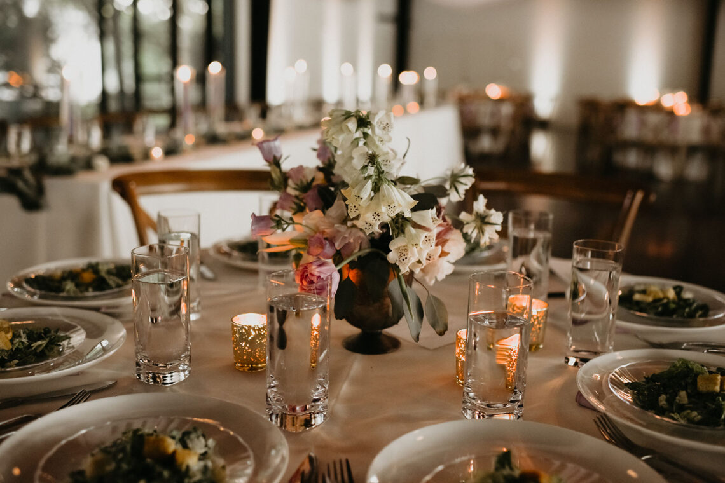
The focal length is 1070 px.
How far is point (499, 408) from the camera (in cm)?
120.8
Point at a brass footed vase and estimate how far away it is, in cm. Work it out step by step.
Pixel: (367, 305)
Edge pixels: (362, 256), (372, 353)
Size in pixels = sqrt((372 - 362)^2 + (353 - 256)^2) = 98 px
Physical size: about 12.5 cm
Distance = focal length * physical size / size in pixels = 1070 * 12.5 / 98 = 136.5 cm
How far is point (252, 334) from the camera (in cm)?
131.8
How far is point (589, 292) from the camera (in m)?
1.388
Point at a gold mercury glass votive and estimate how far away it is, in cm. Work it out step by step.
Pixel: (460, 356)
Edge pixels: (459, 385), (461, 328)
Size in pixels = sqrt((461 - 459)^2 + (385 - 328)^2) = 57 px
Physical size: about 7.0 cm
Distance = focal length * physical size / size in pixels = 1070 * 7.0 / 57 = 131.4 cm
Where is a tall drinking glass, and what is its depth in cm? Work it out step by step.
Pixel: (297, 349)
Edge pixels: (297, 270), (297, 431)
Size in pixels = 431 - 270 = 161 px
Physical size: about 17.7 cm
Distance = focal length * physical size / size in pixels = 1070 * 17.7 / 161 = 117.6 cm
